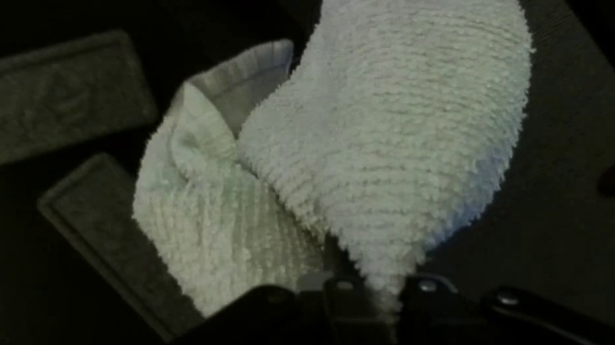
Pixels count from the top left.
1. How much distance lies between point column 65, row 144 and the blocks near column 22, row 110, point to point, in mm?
29 mm.
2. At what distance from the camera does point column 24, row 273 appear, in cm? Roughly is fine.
28 cm.
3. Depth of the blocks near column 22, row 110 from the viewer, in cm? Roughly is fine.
26 cm.
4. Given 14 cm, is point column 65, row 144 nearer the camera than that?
No.
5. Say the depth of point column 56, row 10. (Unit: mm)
258 mm.
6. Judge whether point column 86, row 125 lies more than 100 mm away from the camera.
Yes.
